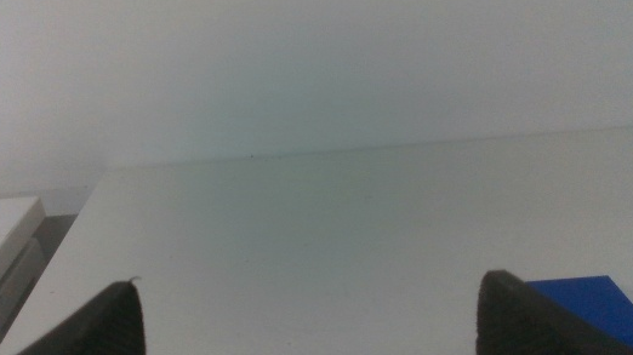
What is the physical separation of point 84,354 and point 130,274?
0.374 m

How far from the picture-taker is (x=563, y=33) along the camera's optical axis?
60.0 cm

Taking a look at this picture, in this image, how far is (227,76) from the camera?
0.596 metres

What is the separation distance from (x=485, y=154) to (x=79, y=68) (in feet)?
1.473

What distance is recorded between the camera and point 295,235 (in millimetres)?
481

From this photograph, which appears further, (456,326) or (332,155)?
(332,155)

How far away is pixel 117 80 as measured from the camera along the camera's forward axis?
1.937 ft

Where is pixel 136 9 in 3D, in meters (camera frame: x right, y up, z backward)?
(-0.185, 0.173, -0.560)

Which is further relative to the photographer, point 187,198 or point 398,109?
point 398,109

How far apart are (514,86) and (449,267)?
286 millimetres

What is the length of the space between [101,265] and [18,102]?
254mm

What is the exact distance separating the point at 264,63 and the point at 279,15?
0.175 feet

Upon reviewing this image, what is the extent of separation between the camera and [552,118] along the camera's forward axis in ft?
2.110

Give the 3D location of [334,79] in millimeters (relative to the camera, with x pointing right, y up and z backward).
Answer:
(19, 108, -605)

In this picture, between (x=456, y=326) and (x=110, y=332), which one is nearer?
(x=110, y=332)

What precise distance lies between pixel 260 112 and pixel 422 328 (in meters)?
0.331

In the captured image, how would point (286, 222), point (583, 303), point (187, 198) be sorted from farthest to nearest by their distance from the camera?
point (187, 198) → point (286, 222) → point (583, 303)

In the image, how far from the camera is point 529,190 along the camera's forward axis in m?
0.530

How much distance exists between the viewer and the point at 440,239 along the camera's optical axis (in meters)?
0.463

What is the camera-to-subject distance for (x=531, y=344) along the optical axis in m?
0.095

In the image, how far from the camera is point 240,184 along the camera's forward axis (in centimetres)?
57.7

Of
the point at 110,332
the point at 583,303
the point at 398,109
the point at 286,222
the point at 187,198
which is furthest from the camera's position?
the point at 398,109

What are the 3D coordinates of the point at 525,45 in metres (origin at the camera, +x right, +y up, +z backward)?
(0.226, 0.143, -0.604)
